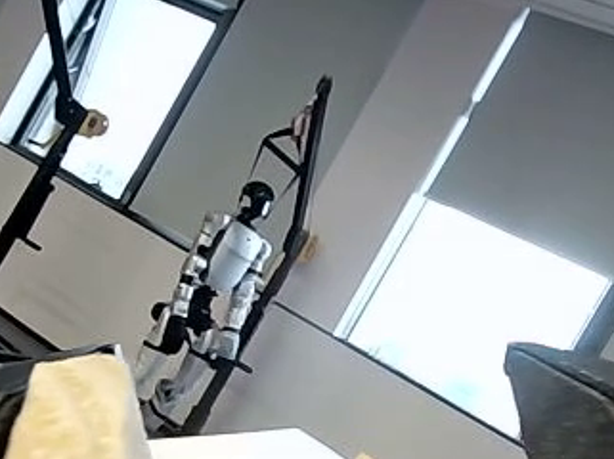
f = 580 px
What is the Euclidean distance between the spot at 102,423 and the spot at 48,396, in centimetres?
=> Around 1.0 centimetres.
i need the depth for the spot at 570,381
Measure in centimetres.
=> Around 7.3 centimetres.
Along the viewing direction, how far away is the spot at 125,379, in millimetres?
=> Around 71 millimetres.
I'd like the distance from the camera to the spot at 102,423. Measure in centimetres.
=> Around 6.0 centimetres.
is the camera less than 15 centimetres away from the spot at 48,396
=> Yes.
